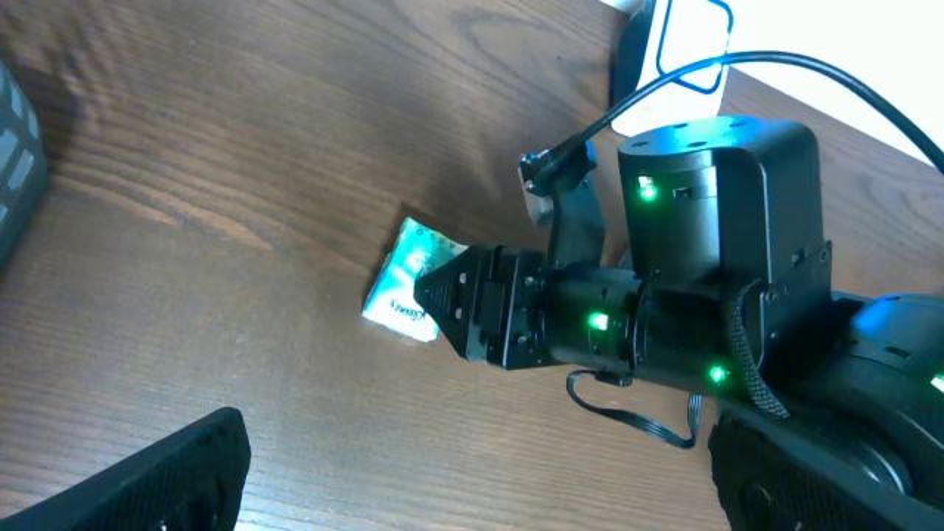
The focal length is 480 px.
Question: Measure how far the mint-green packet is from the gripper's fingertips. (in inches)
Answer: ~9.8 in

